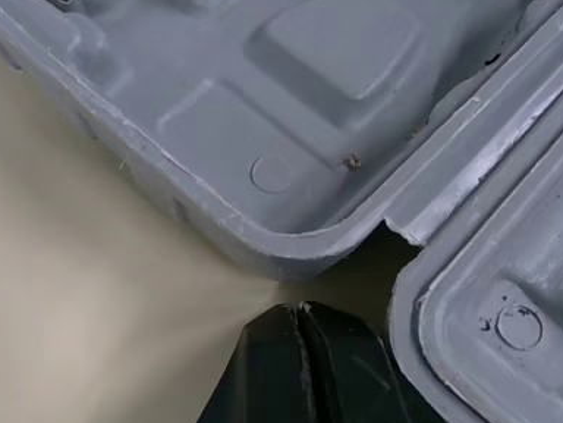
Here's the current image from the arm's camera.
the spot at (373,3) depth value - 12.4 cm
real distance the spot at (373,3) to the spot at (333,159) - 3.9 cm
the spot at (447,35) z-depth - 12.1 cm
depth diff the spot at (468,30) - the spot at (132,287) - 2.4 cm
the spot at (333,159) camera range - 10.7 cm
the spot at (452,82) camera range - 11.5 cm
